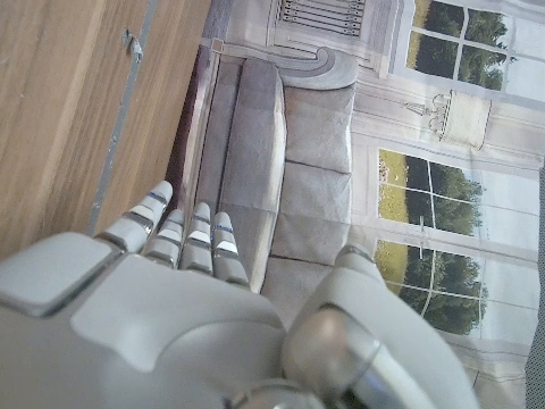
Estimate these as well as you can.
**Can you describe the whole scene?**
A grey robot hand with silvery parts reaches in from the bottom of the view. Beyond it is a creased printed picture, turned on its side, of a pale room with a grey sofa, a wall lamp and windows looking out on trees. Brown wood with a grey line running along it fills the left side.

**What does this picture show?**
A grey and silver robot hand is held over a wooden surface and a creased printed scene of a room with a grey sofa and windows.

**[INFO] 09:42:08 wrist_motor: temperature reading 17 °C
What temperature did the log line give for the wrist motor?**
17 °C

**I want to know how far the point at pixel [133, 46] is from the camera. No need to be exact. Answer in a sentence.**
It's 0.24 m away.

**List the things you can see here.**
A grey robot hand, a wooden surface with a grey line, and a printed scene with a sofa, a wall lamp, windows and trees.

